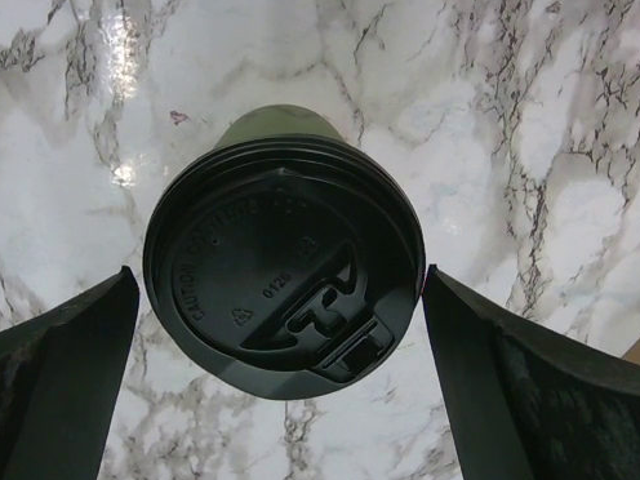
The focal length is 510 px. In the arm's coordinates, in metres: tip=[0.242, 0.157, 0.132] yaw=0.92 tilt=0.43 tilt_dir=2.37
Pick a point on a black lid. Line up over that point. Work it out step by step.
Black lid: at (285, 248)
Where the gripper would land: (278, 279)
Gap right in the picture ≈ 0.002 m
Gap up in the picture ≈ 0.010 m
Picture right, in the arm's axes = (cos(yaw), sin(yaw)) = (cos(0.92), sin(0.92)) = (0.606, 0.796)
Picture up, in the arm's axes = (-sin(yaw), cos(yaw)) = (-0.796, 0.606)
Move = gap right × picture right + gap up × picture up = 0.002 × (0.606, 0.796) + 0.010 × (-0.796, 0.606) = (-0.007, 0.008) m
Target = tip + move = (0.242, 0.157) + (-0.007, 0.008) = (0.235, 0.165) m
Length of the move = √((-0.007)² + 0.008²) = 0.011 m
Already lined up (within 0.02 m)? 0.011 < 0.02, so yes
